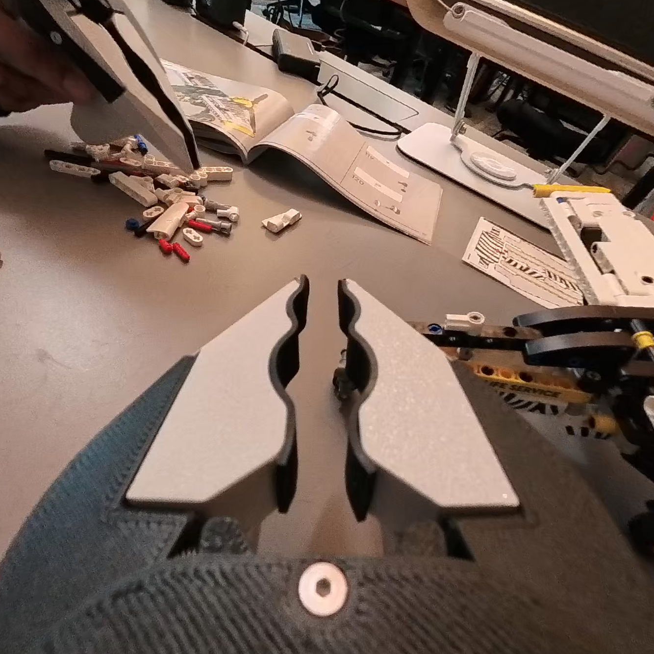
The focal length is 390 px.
Measured from the camera, the surface at (643, 411) is 157mm away.
Measured from the camera, the surface at (356, 51) is 1891mm away.
Measured from the camera, the surface at (439, 366) is 92mm away.
Measured from the camera, the surface at (191, 521) is 62mm away.
Measured from the camera, the surface at (337, 313) is 254mm away.
Measured from the camera, the surface at (82, 0) is 230mm away.
